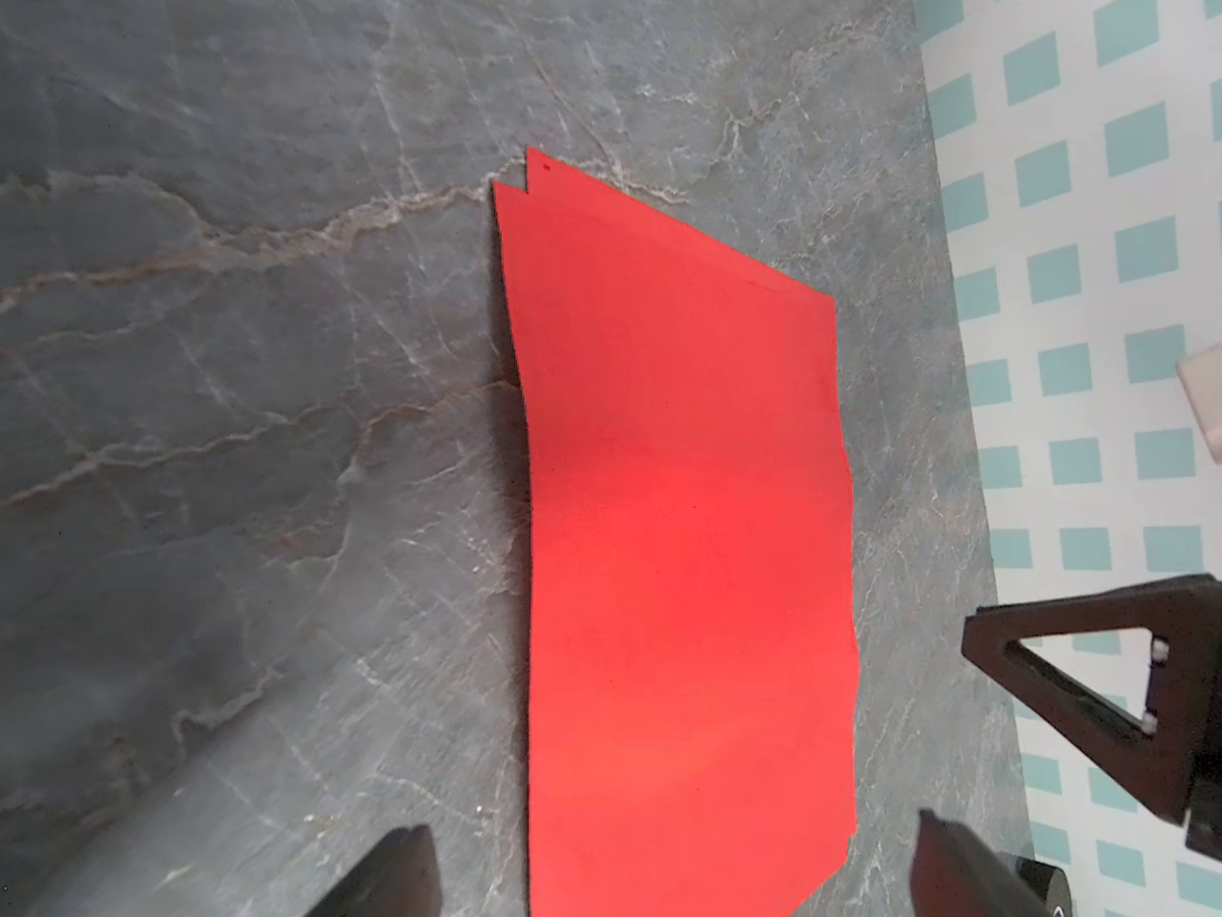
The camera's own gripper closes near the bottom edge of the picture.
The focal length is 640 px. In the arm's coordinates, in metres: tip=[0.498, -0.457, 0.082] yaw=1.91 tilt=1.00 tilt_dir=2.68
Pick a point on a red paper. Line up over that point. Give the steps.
Red paper: pixel (691, 489)
Where the gripper would land: (451, 794)
Offset right in the image: about 0.075 m
Offset up in the image: about 0.070 m
Image right, in the arm's axes = (cos(yaw), sin(yaw)) = (cos(1.91), sin(1.91)) = (-0.333, 0.943)
Image up, in the arm's axes = (-sin(yaw), cos(yaw)) = (-0.943, -0.333)
Move = offset right * image right + offset up * image up = 0.075 * (-0.333, 0.943) + 0.070 * (-0.943, -0.333) = (-0.091, 0.047) m
Goal = tip + move = (0.498, -0.457) + (-0.091, 0.047) = (0.407, -0.410) m
Length of the move = sqrt((-0.091)^2 + 0.047^2) = 0.102 m
Already lined up (within 0.02 m)? 0.102 >= 0.02, so no
